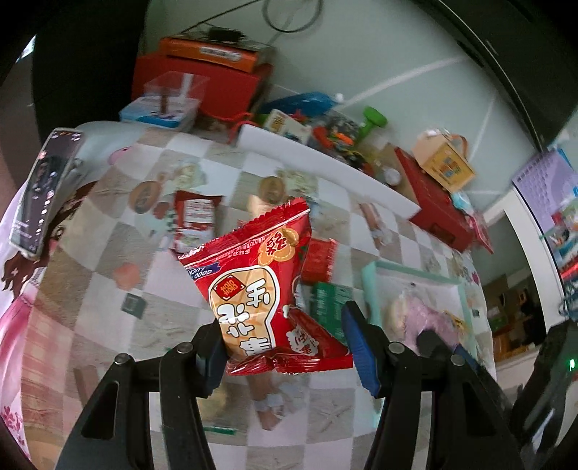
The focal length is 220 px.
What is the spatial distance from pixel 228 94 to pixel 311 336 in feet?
1.556

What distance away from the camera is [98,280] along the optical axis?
163mm

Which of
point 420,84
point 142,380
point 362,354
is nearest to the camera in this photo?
point 142,380

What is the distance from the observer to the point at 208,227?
8.72 inches

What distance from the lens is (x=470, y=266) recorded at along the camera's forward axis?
521mm

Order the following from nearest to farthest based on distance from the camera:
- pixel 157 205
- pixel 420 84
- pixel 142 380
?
pixel 142 380, pixel 157 205, pixel 420 84

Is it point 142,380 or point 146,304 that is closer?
point 142,380

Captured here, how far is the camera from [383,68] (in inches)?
16.73

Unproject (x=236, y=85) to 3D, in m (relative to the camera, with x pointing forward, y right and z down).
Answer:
(0.356, -0.105, -0.333)

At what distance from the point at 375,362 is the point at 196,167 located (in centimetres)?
30.4

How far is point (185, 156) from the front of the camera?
27.7 centimetres

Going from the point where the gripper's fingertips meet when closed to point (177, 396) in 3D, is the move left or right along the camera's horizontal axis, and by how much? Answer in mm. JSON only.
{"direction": "left", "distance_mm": 34}

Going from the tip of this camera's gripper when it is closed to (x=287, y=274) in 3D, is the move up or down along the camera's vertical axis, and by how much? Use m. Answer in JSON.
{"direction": "up", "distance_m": 0.024}

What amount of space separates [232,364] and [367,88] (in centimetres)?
69.9

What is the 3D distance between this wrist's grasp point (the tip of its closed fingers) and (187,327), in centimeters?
11.8

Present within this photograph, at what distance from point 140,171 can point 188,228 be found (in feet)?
0.435

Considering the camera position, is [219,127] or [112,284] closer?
[112,284]

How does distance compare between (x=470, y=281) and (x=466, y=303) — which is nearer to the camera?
(x=466, y=303)

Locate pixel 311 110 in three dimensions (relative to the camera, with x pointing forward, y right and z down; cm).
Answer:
(50.2, 6.2, -36.3)

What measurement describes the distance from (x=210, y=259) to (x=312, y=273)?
6.88 inches

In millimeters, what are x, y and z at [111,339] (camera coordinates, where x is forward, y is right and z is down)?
(146, -166, 85)

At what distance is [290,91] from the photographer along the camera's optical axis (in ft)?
1.713

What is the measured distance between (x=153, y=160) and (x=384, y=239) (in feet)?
1.300

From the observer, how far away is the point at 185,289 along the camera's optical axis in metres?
0.205

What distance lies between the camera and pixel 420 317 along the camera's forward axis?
15.0 cm

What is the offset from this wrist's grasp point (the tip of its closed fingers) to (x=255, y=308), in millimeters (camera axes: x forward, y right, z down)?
(-43, -13, -10)

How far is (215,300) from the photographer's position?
0.307 ft
